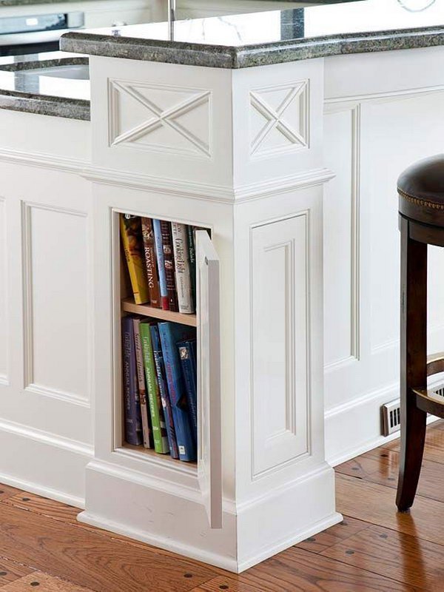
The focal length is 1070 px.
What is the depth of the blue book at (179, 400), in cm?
223.8
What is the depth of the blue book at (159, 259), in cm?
219.9
